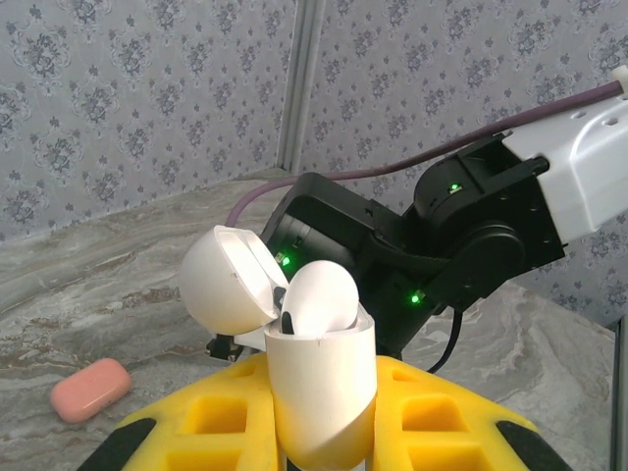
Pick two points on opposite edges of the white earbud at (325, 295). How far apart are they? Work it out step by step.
Real size: about 1.5 cm
Opposite edges: (282, 308), (356, 287)
Size in pixels = sqrt((356 - 282)^2 + (308 - 287)^2) = 77 px
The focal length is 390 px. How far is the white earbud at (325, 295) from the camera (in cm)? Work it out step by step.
Distance = focal length * real size / size in pixels = 390 * 1.5 / 77 = 7.6 cm
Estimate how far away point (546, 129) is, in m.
0.18
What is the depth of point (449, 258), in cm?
19.0
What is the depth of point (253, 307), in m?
0.08
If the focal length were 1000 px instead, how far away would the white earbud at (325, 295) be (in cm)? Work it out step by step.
Distance = focal length * real size / size in pixels = 1000 * 1.5 / 77 = 19.5 cm
